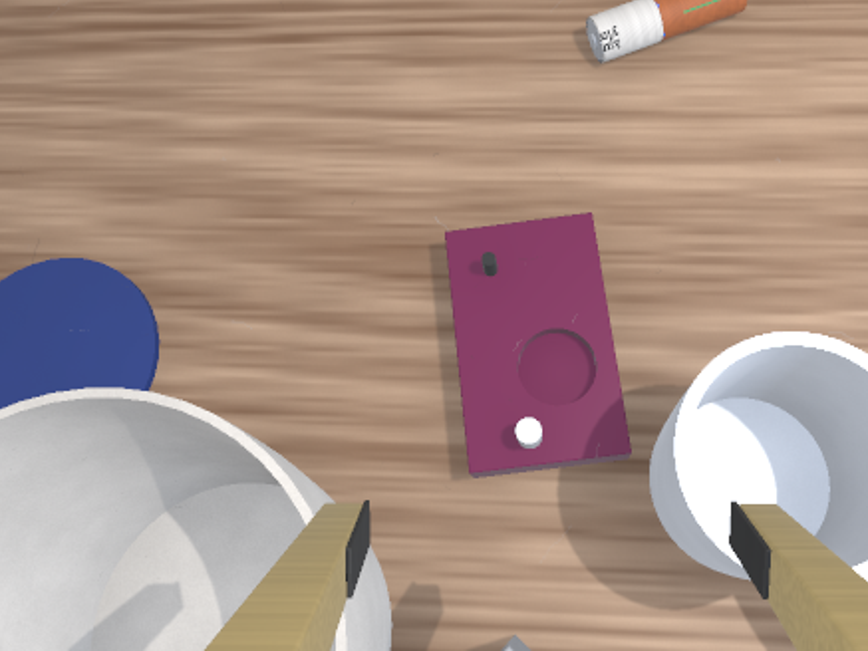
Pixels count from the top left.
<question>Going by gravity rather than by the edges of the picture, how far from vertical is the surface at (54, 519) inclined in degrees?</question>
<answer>around 7 deg</answer>
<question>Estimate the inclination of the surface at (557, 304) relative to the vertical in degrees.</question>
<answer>around 90 deg</answer>
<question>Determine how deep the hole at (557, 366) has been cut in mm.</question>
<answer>around 7mm</answer>
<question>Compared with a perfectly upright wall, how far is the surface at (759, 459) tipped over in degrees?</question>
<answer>around 90 deg</answer>
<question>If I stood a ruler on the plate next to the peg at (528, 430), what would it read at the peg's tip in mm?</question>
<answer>around 13mm</answer>
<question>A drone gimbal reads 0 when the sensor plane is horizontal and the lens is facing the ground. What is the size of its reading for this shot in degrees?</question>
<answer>around 18 deg</answer>
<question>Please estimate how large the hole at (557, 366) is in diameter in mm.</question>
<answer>around 30mm</answer>
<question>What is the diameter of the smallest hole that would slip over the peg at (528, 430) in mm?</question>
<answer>around 9mm</answer>
